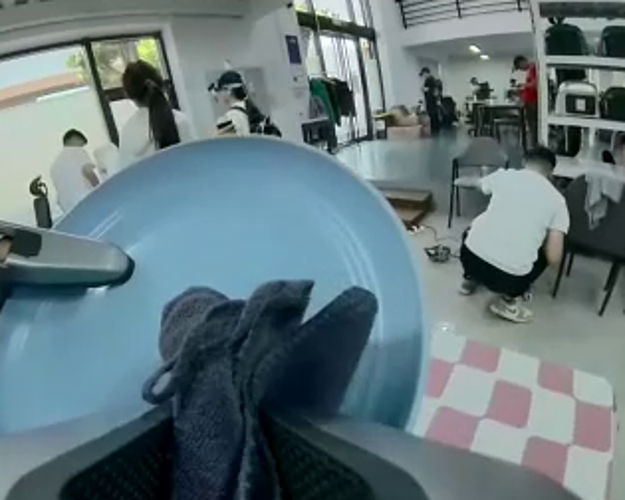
**Depth estimate for the dark cloth at (239, 413), please. (Unit: m) Use a full sentence.**
The camera is separated from the dark cloth at (239, 413) by 0.09 m.

**I want to know how far the point at (413, 112) is from the camera. (Unit: m) Use a full sentence.**
The z-distance from the camera to the point at (413, 112) is 5.40 m.

**Can you estimate how far the point at (249, 433) is from the point at (467, 290) in m? Use a full sentence.**
Measured point to point, the point at (467, 290) and the point at (249, 433) are 2.07 m apart.

**the depth at the point at (70, 20) in m? Use a full sentence.**
The point at (70, 20) appears at a camera distance of 1.83 m.

**Q: distance between the dark cloth at (239, 413) and the point at (328, 42) in m? Use a full sentence.**
The Euclidean distance from the dark cloth at (239, 413) to the point at (328, 42) measures 5.53 m.

**What's the distance between the point at (243, 207) and the point at (70, 20) in m? Use a full sentence.**
The Euclidean distance from the point at (243, 207) to the point at (70, 20) measures 3.47 m.

